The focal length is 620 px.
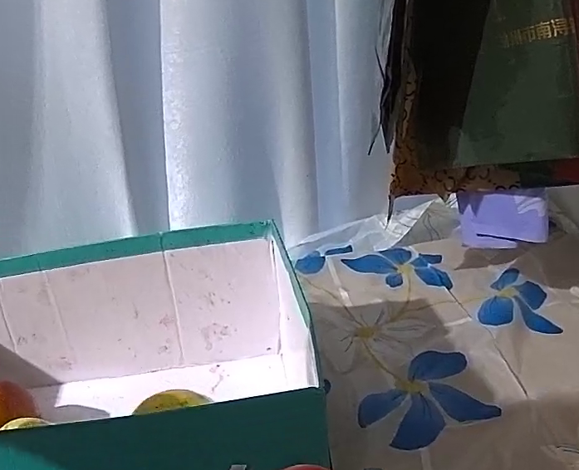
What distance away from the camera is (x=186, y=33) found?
0.54 m

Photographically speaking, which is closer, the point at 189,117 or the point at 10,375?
the point at 10,375

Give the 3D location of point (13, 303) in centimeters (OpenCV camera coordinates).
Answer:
(-20.1, 4.4, 41.8)

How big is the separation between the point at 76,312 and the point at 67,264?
0.124ft

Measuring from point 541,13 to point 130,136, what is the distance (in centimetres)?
37.3

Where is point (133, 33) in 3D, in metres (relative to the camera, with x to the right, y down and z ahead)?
(-0.139, -0.185, 0.528)

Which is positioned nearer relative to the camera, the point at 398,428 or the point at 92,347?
the point at 398,428

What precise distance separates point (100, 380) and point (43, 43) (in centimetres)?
29.8

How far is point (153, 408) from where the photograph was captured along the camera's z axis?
1.031 feet

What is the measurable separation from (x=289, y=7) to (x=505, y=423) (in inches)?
15.82

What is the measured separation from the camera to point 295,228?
64.1 cm

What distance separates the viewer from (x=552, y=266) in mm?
562

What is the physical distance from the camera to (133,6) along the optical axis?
20.50 inches

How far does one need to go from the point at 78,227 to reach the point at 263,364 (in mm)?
246

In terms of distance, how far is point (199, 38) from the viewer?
54.0 centimetres

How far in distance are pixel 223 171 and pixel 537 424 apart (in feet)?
1.21

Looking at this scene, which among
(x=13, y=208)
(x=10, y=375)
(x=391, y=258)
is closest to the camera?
(x=10, y=375)

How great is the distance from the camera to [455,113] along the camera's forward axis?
422 mm

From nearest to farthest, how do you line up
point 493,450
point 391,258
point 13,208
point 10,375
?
point 493,450 < point 10,375 < point 13,208 < point 391,258

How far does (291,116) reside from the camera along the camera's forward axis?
590 mm

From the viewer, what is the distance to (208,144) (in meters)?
0.58

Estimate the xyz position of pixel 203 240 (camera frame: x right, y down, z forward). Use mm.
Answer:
(-59, 3, 424)
